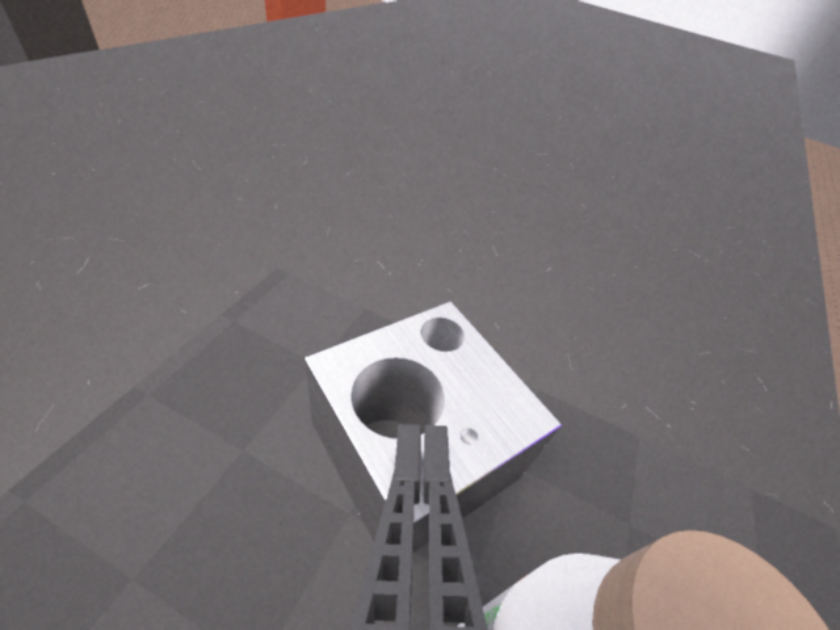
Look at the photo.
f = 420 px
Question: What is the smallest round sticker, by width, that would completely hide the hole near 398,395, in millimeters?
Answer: 37 mm.

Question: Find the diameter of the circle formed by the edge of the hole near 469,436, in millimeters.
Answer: 7 mm.

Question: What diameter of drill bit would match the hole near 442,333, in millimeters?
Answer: 21 mm.

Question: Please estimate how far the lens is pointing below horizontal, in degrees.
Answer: 46 degrees.

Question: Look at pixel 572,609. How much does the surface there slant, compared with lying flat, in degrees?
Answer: 73 degrees.

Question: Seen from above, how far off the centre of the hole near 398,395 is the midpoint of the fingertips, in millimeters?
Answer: 22 mm.

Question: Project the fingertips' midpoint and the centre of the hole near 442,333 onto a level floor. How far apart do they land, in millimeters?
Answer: 55 mm.

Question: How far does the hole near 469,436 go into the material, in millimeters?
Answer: 10 mm.

